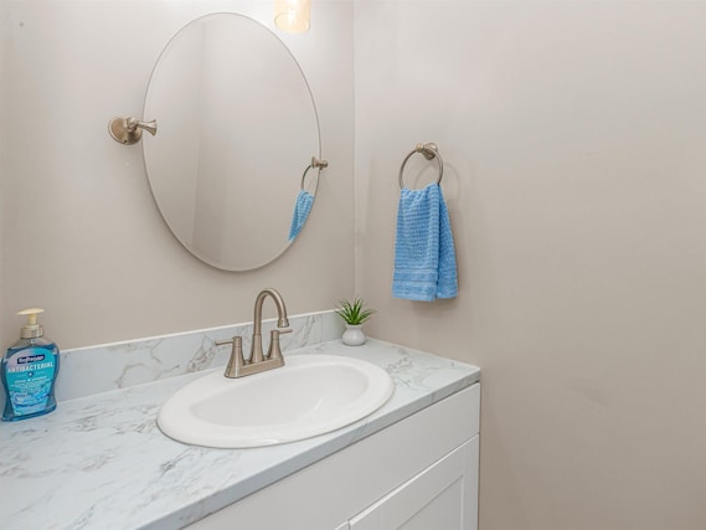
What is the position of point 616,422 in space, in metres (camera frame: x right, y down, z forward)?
(0.62, 0.37, 0.86)

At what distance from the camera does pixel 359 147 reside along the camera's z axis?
1.46 m

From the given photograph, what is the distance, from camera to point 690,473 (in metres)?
0.77

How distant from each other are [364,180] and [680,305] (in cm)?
102

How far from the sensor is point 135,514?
513mm

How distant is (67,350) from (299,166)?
83cm

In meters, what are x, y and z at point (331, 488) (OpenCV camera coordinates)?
(-0.04, 0.43, 0.71)

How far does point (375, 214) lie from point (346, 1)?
2.71 ft

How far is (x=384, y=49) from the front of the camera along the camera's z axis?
4.46 ft

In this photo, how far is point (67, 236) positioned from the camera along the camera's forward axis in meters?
0.87

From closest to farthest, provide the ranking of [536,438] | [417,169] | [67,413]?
[67,413] → [536,438] → [417,169]

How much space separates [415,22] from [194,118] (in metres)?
0.79

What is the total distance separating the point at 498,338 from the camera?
106cm

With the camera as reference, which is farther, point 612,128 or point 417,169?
point 417,169

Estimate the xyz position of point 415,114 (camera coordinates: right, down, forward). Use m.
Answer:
(0.21, -0.51, 1.26)

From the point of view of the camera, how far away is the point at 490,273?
1.08 m

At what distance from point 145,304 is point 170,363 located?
0.56ft

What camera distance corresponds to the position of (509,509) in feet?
3.41

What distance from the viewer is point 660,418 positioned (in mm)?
800

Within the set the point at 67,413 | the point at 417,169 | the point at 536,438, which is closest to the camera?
the point at 67,413

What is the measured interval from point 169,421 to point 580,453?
95 cm

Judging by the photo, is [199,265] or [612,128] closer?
[612,128]

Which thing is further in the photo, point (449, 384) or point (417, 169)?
point (417, 169)
